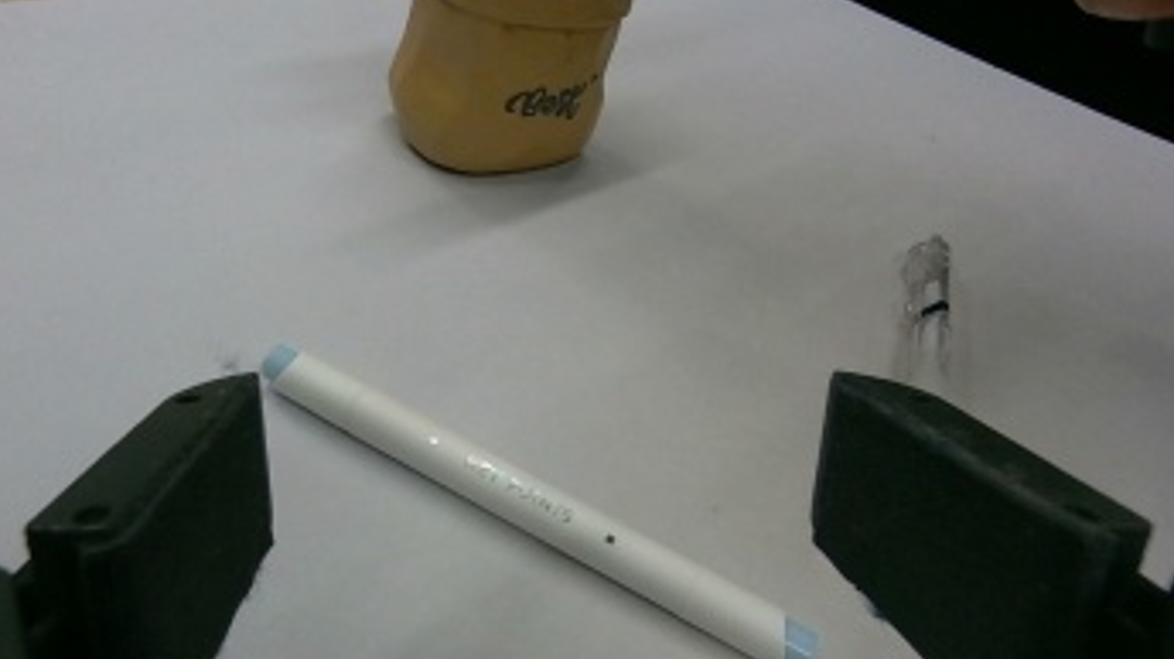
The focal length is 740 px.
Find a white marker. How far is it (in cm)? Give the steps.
Pixel: (697, 595)
Edge pixels: (270, 359), (811, 658)
Apparent size = √((811 − 270)² + (658 − 359)²) = 618 px
Real size ≈ 14.6 cm
Distance from the camera = focal length × real size ÷ apparent size = 740 × 14.6 ÷ 618 = 17.5 cm
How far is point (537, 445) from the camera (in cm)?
19.9
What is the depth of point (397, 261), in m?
0.245
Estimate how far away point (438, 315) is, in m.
0.229
